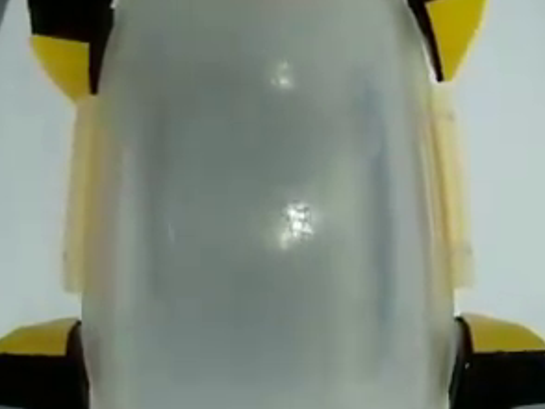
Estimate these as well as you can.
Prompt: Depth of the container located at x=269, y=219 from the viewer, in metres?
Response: 0.141 metres or so.

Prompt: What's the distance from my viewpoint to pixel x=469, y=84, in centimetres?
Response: Close to 18.8 centimetres.

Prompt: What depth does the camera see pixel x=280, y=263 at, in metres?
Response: Maybe 0.139 metres.

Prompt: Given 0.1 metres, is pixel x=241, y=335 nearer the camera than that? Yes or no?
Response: no

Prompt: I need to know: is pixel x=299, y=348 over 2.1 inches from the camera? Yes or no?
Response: yes

